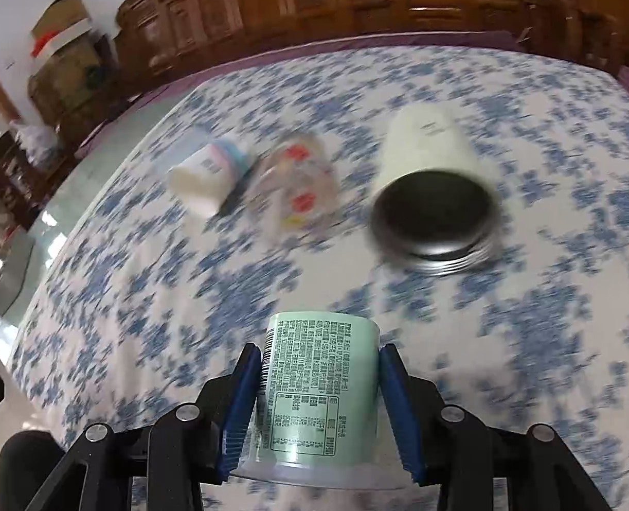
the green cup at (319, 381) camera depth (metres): 0.099
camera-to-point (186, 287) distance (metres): 0.282
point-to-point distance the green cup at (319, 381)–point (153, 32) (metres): 1.984
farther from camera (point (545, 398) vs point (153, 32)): point (153, 32)
